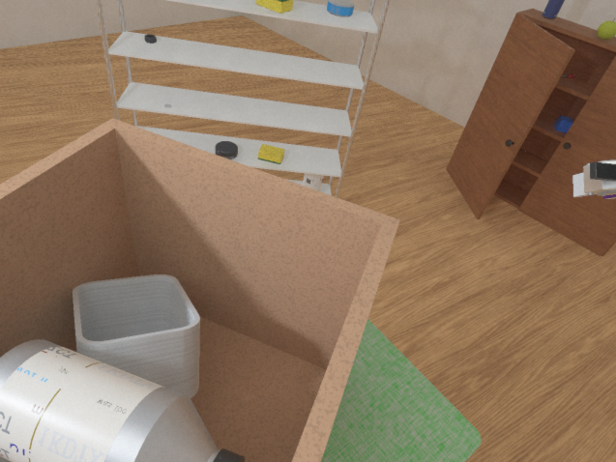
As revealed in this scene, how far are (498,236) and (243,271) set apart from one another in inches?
65.92

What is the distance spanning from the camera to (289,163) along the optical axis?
166.2 cm

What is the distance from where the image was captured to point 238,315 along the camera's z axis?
1.524 ft

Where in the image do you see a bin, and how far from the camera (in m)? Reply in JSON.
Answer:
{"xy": [137, 316], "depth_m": 0.424}

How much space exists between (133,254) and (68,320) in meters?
0.094

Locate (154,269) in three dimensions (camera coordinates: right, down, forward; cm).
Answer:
(-16.8, 4.2, 46.7)

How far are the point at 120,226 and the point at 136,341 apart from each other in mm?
146

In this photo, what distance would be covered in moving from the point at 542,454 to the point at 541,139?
1384 mm

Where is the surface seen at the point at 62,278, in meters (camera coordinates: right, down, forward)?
(-0.209, 0.041, 0.365)

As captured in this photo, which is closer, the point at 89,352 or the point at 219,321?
the point at 89,352

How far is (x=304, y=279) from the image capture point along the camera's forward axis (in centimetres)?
39.2

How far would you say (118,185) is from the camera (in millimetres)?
392

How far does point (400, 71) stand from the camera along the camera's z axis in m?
2.706

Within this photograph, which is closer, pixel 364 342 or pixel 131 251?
pixel 131 251

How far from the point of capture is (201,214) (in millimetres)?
387

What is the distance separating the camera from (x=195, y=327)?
1.116 feet

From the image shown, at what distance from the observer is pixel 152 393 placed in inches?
9.95

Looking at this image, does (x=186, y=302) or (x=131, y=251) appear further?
(x=131, y=251)
